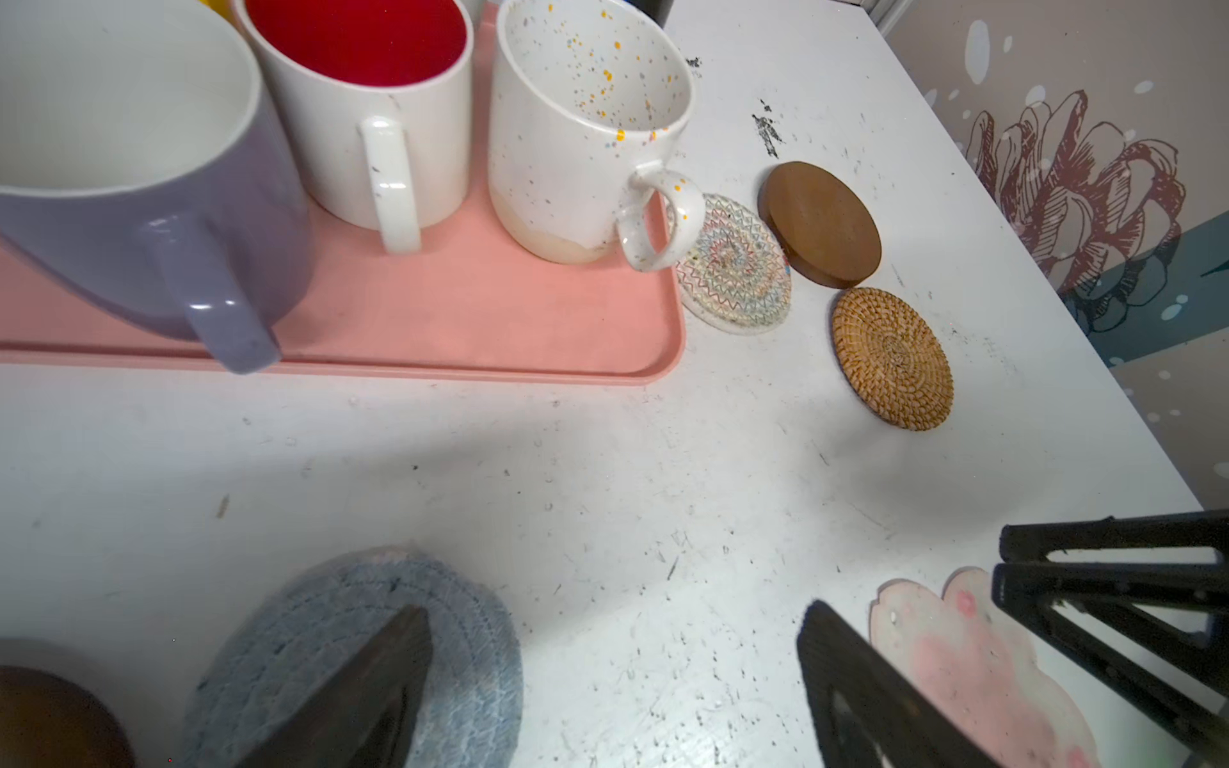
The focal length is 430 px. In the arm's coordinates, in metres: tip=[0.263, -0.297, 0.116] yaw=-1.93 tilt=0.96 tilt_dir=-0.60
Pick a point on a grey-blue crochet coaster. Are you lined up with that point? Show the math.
Grey-blue crochet coaster: at (313, 625)
Going straight down, the gripper lands at: (528, 612)
Offset right in the image ~ -0.079 m
Offset up in the image ~ -0.003 m
Image right, in the arm's axes = (cos(yaw), sin(yaw)) = (cos(-1.93), sin(-1.93)) = (-0.352, -0.936)
Image up, in the arm's axes = (-sin(yaw), cos(yaw)) = (0.936, -0.352)
Move = offset right * image right + offset up * image up = -0.079 * (-0.352, -0.936) + (-0.003) * (0.936, -0.352) = (0.025, 0.075) m
Goal = tip + move = (0.263, -0.297) + (0.025, 0.075) = (0.288, -0.222) m
Distance to move = sqrt(0.025**2 + 0.075**2) = 0.079 m
Lined up (within 0.02 m)? 0.079 >= 0.02, so no
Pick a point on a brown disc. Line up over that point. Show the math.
Brown disc: at (890, 353)
Going straight down, the gripper lands at: (528, 612)
Offset right in the image ~ 0.248 m
Offset up in the image ~ 0.154 m
Image right, in the arm's axes = (cos(yaw), sin(yaw)) = (cos(-1.93), sin(-1.93)) = (-0.352, -0.936)
Image up, in the arm's axes = (-sin(yaw), cos(yaw)) = (0.936, -0.352)
Move = offset right * image right + offset up * image up = 0.248 * (-0.352, -0.936) + 0.154 * (0.936, -0.352) = (0.057, -0.286) m
Goal = tip + move = (0.263, -0.297) + (0.057, -0.286) = (0.320, -0.583) m
Distance to move = sqrt(0.057**2 + (-0.286)**2) = 0.292 m
Lined up already (within 0.02 m)? 0.292 >= 0.02, so no
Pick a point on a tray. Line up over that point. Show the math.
Tray: at (463, 310)
Going straight down, the gripper lands at: (528, 612)
Offset right in the image ~ -0.045 m
Offset up in the image ~ 0.132 m
Image right, in the arm's axes = (cos(yaw), sin(yaw)) = (cos(-1.93), sin(-1.93)) = (-0.352, -0.936)
Image up, in the arm's axes = (-sin(yaw), cos(yaw)) = (0.936, -0.352)
Move = offset right * image right + offset up * image up = -0.045 * (-0.352, -0.936) + 0.132 * (0.936, -0.352) = (0.139, -0.004) m
Goal = tip + move = (0.263, -0.297) + (0.139, -0.004) = (0.402, -0.301) m
Distance to move = sqrt(0.139**2 + (-0.004)**2) = 0.139 m
Lined up already (within 0.02 m)? 0.139 >= 0.02, so no
